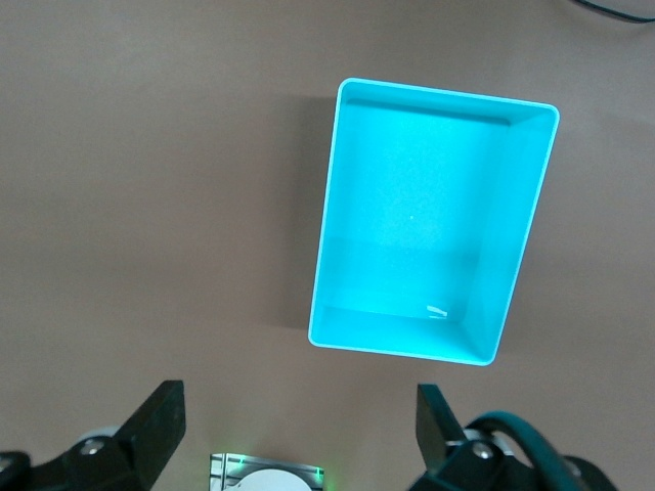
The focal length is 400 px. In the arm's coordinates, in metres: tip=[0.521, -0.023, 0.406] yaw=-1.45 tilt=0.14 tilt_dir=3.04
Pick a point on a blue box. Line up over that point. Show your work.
Blue box: pixel (435, 174)
Where the gripper would land: (325, 234)
Error right in the picture ~ 0.149 m
Error up in the picture ~ 0.059 m
Picture right, in the arm's axes = (cos(yaw), sin(yaw)) = (cos(-1.45), sin(-1.45)) = (0.121, -0.993)
Picture up, in the arm's axes = (-sin(yaw), cos(yaw)) = (0.993, 0.121)
Move = error right * picture right + error up * picture up = 0.149 * (0.121, -0.993) + 0.059 * (0.993, 0.121) = (0.077, -0.141) m
Goal = tip + move = (0.521, -0.023) + (0.077, -0.141) = (0.598, -0.164) m
Length of the move = sqrt(0.077**2 + (-0.141)**2) = 0.161 m
Lined up to begin with (within 0.02 m)? 0.161 >= 0.02, so no
